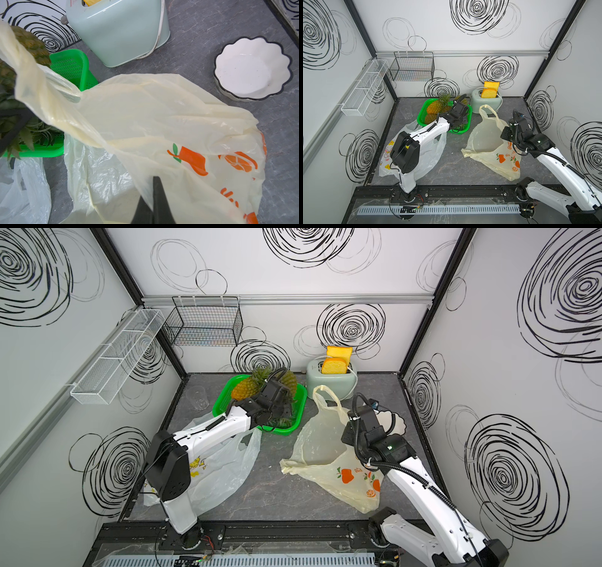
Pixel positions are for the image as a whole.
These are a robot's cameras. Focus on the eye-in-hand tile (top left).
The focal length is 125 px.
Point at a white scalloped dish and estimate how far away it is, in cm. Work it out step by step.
Pixel: (252, 67)
Endpoints: (250, 39), (254, 100)
Span in pixels = √((254 - 250)² + (100 - 39)²) = 61 px
Physical span ≈ 13.1 cm
Distance from the camera = focal length · physical span / span in pixels = 125 · 13.1 / 61 = 26.8 cm
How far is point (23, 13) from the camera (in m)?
0.422
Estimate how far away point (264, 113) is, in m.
0.273
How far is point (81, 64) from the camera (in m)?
0.361
